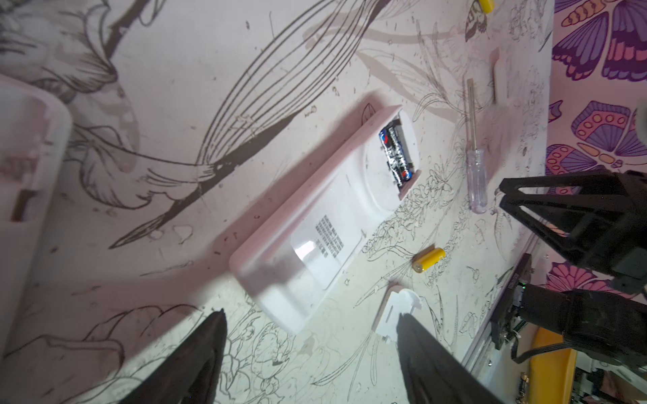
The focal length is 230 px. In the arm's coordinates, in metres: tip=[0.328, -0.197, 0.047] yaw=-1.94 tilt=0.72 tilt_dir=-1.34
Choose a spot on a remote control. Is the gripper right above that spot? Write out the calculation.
Remote control: at (325, 217)
Where the gripper would land: (283, 305)
Offset right in the picture ≈ 0.026 m
Offset up in the picture ≈ 0.039 m
Picture right, in the arm's axes = (cos(yaw), sin(yaw)) = (cos(-1.94), sin(-1.94)) = (-0.361, -0.933)
Picture up, in the arm's axes = (-sin(yaw), cos(yaw)) = (0.933, -0.361)
Move = offset right · picture right + offset up · picture up = 0.026 · (-0.361, -0.933) + 0.039 · (0.933, -0.361) = (0.027, -0.038) m
Target = tip + move = (0.328, -0.197) + (0.027, -0.038) = (0.355, -0.235) m
Distance to move = √(0.027² + (-0.038)²) = 0.047 m
Lined up (within 0.02 m)? 0.047 ≥ 0.02, so no
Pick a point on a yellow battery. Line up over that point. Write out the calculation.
Yellow battery: at (429, 260)
Where the gripper would land: (283, 305)
Offset right in the picture ≈ 0.161 m
Offset up in the picture ≈ -0.014 m (as if seen from straight overhead; perspective puts the point's pixel above the landing spot)
Picture right, in the arm's axes = (cos(yaw), sin(yaw)) = (cos(-1.94), sin(-1.94)) = (-0.361, -0.933)
Picture up, in the arm's axes = (-sin(yaw), cos(yaw)) = (0.933, -0.361)
Move = offset right · picture right + offset up · picture up = 0.161 · (-0.361, -0.933) + (-0.014) · (0.933, -0.361) = (-0.071, -0.145) m
Target = tip + move = (0.328, -0.197) + (-0.071, -0.145) = (0.257, -0.342) m
Distance to move = √((-0.071)² + (-0.145)²) = 0.161 m
Lined up to begin with (within 0.02 m)? 0.161 ≥ 0.02, so no
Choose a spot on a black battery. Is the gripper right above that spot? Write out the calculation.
Black battery: at (395, 150)
Where the gripper would land: (283, 305)
Offset right in the picture ≈ 0.086 m
Offset up in the picture ≈ 0.075 m
Picture right, in the arm's axes = (cos(yaw), sin(yaw)) = (cos(-1.94), sin(-1.94)) = (-0.361, -0.933)
Picture up, in the arm's axes = (-sin(yaw), cos(yaw)) = (0.933, -0.361)
Move = offset right · picture right + offset up · picture up = 0.086 · (-0.361, -0.933) + 0.075 · (0.933, -0.361) = (0.039, -0.107) m
Target = tip + move = (0.328, -0.197) + (0.039, -0.107) = (0.367, -0.304) m
Distance to move = √(0.039² + (-0.107)²) = 0.114 m
Lined up (within 0.02 m)? 0.114 ≥ 0.02, so no
